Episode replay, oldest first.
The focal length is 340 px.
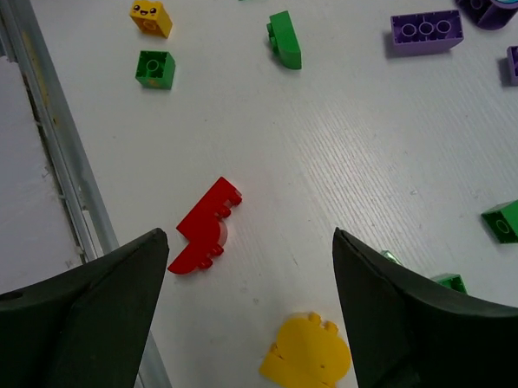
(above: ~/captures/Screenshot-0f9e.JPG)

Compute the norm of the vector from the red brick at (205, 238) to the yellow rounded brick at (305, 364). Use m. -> 0.135 m
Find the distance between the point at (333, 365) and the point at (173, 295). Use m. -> 0.161 m
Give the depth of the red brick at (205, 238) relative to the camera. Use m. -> 0.307 m
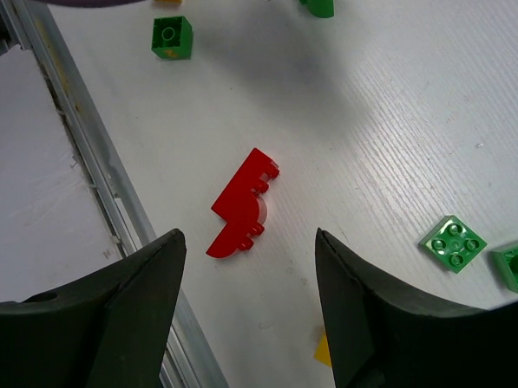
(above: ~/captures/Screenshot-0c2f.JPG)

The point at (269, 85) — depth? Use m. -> 0.316 m
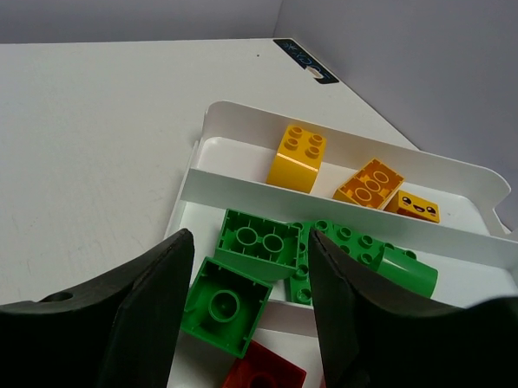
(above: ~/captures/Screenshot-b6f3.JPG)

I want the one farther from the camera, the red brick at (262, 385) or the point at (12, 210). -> The point at (12, 210)
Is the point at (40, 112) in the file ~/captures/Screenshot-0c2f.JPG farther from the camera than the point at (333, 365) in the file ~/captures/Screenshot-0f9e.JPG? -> Yes
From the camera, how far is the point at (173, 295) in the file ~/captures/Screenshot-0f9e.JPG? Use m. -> 0.331 m
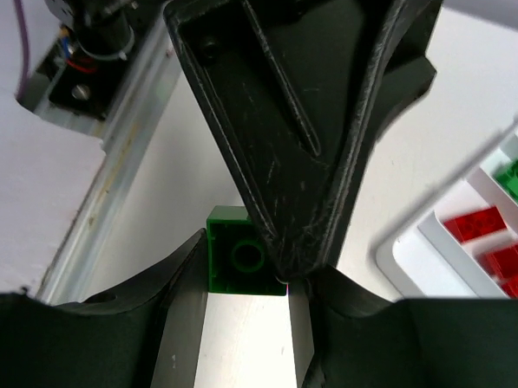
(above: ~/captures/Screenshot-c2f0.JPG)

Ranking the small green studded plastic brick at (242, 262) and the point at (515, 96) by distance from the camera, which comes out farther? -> The point at (515, 96)
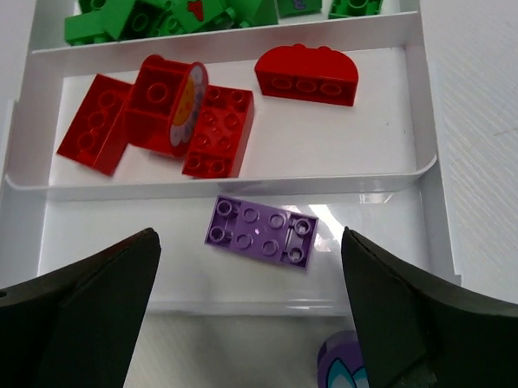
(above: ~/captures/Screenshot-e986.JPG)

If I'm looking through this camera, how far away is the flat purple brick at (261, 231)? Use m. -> 0.201 m
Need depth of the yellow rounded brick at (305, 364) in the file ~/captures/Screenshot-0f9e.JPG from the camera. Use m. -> 0.274 m
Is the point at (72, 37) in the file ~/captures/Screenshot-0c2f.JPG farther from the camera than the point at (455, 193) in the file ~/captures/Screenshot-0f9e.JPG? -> Yes
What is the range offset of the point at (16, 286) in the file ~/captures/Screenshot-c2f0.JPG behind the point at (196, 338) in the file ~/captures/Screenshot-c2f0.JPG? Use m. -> 0.215 m
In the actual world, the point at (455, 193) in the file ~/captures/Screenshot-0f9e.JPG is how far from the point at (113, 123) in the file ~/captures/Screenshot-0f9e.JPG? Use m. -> 0.356 m
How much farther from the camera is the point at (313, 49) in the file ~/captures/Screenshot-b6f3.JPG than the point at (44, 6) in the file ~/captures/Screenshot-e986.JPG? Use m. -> 0.203 m
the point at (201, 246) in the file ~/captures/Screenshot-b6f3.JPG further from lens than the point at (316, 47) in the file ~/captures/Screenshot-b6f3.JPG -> No
